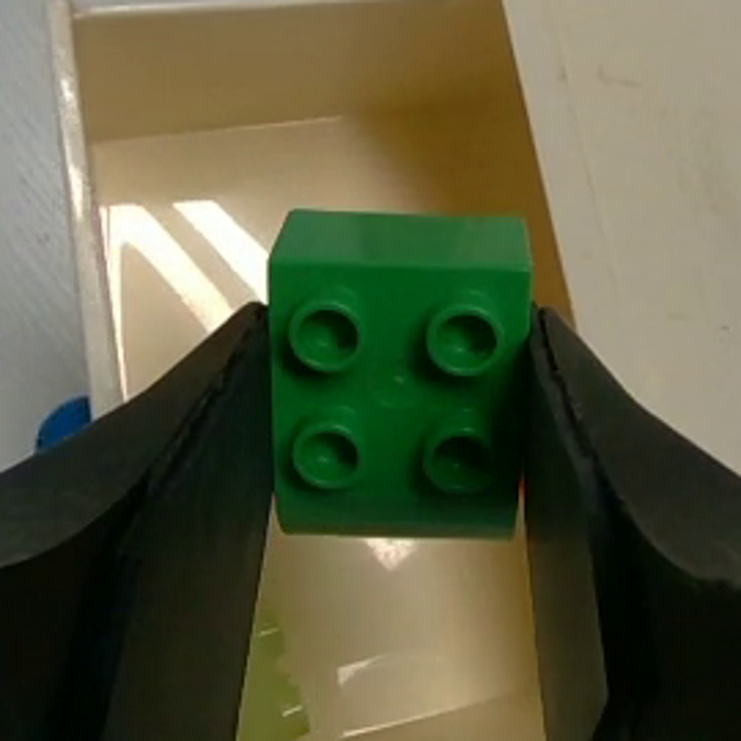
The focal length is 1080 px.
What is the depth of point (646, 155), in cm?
20.7
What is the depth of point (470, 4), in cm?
21.3
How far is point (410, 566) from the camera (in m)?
0.250
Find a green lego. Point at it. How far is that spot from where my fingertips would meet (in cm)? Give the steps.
Where the fingertips would meet: at (402, 331), depth ≈ 14.9 cm
Green lego: at (402, 316), depth ≈ 13.2 cm
Ahead = object depth − fingertip depth = 13.2 − 14.9 = -1.7 cm
Right of the fingertips ≈ 0.1 cm
Down from the fingertips ≈ -0.4 cm
Total distance = √(ahead² + right² + down²) = √((-1.7)² + 0.1² + (-0.4)²) = 1.7 cm
